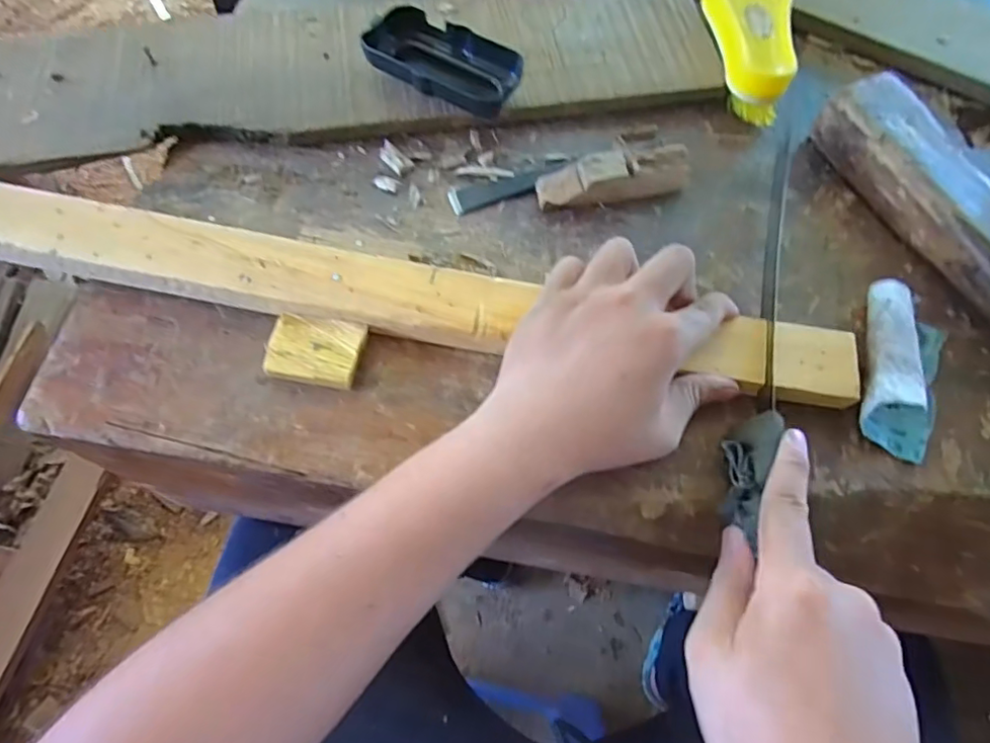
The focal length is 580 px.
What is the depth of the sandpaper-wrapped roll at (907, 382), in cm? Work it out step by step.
Endpoints: (906, 285), (895, 458)
Actual size: about 9.9 cm
Size in the image = sqrt((906 - 895)^2 + (458 - 285)^2) = 173 px
Depth = focal length * actual size / size in the image = 580 * 9.9 / 173 = 33.2 cm
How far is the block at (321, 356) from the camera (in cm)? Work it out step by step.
Endpoints: (266, 342), (359, 359)
Actual size: about 5.4 cm
Size in the image = sqrt((359 - 266)^2 + (359 - 342)^2) = 95 px
Depth = focal length * actual size / size in the image = 580 * 5.4 / 95 = 33.0 cm
